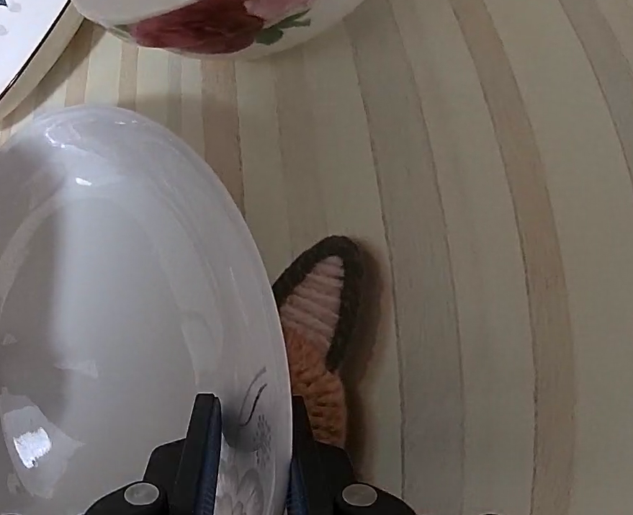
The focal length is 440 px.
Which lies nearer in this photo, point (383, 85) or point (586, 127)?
point (586, 127)

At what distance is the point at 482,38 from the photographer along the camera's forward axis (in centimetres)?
12.9

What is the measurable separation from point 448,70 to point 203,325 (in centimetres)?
11.3

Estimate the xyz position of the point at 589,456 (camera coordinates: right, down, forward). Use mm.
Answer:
(81, 53, 101)

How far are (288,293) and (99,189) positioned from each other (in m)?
0.080

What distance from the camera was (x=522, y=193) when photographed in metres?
0.120

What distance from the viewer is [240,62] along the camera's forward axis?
0.515 feet

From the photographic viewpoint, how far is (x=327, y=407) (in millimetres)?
120

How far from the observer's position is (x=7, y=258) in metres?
0.161

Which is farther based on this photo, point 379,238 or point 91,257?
point 91,257

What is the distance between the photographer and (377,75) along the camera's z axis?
0.139 meters

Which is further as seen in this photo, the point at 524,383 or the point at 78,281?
the point at 78,281

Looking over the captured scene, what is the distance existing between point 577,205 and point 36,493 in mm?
238

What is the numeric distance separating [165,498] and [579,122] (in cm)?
14.7

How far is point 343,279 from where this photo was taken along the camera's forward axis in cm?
12.6

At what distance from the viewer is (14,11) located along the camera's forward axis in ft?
0.768

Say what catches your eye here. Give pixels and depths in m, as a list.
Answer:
- knitted cat mat (322, 325): 0.125 m
- deep white plate (106, 296): 0.149 m

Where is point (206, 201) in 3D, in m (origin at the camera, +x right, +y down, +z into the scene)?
(-0.028, -0.014, 0.109)
